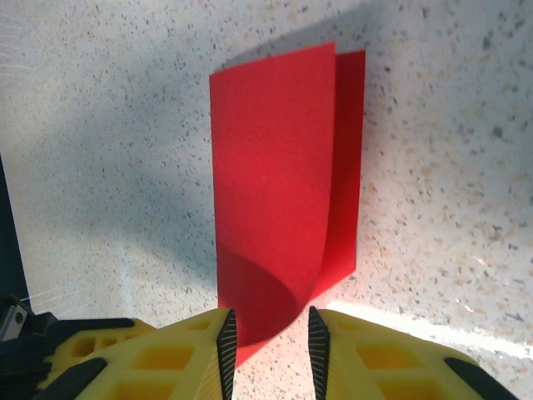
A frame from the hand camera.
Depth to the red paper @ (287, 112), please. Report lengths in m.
0.148
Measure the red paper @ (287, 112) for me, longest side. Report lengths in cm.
12.5
